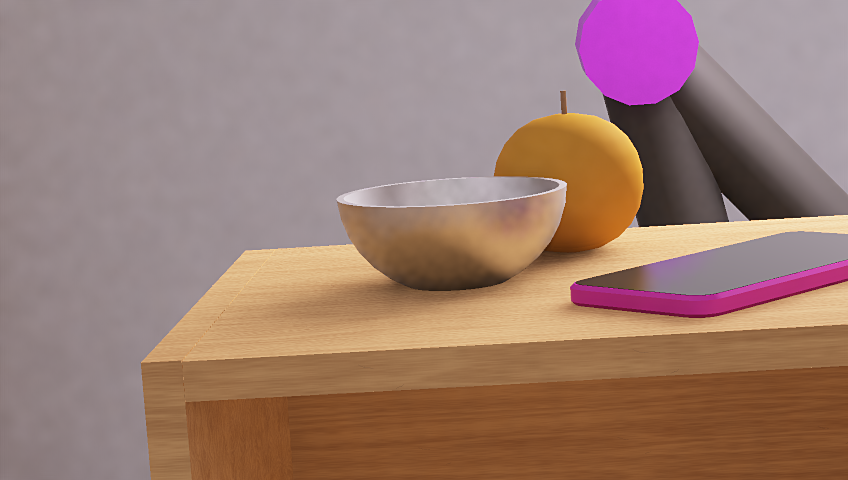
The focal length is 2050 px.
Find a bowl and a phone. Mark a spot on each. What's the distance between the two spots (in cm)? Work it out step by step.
Bowl: at (454, 230), depth ~ 79.6 cm
Phone: at (722, 277), depth ~ 76.4 cm
Gap across the image ~ 10.1 cm
Depth gap = 79.6 - 76.4 = 3.2 cm
Straight-line distance = sqrt(gap across the image**2 + depth gap**2) = sqrt(10.1**2 + 3.2**2) = 10.6 cm
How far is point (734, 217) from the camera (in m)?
3.535
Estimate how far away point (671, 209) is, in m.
1.401
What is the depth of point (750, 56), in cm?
347.5
